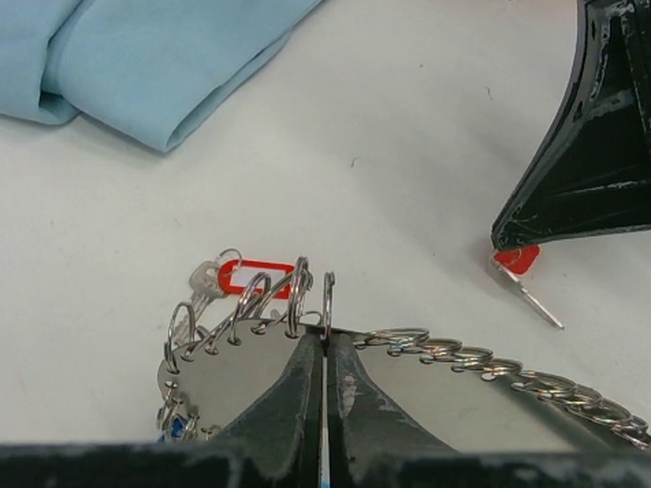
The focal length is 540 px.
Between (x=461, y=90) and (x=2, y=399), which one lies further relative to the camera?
(x=461, y=90)

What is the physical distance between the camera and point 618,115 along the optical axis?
22.2cm

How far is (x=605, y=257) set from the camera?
1.064 feet

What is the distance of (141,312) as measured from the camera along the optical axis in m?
0.28

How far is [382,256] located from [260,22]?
0.22 metres

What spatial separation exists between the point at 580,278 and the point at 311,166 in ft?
0.59

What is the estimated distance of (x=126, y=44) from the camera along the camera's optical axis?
351 mm

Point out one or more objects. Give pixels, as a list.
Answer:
- keyring (505,368)

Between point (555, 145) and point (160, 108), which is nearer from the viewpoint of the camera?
point (555, 145)

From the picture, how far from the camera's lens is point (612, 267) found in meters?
0.32

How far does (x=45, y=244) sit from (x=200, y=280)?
0.303 ft

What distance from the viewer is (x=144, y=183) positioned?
1.102ft

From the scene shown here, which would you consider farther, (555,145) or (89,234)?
(89,234)

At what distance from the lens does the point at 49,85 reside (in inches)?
13.60

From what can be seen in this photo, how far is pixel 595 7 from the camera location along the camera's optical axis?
0.683 feet

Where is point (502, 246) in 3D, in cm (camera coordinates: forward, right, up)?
(27.6, 9.2, -0.2)

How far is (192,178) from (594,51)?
0.23 m

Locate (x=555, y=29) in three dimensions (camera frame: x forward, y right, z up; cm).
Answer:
(47.6, 20.3, 18.9)
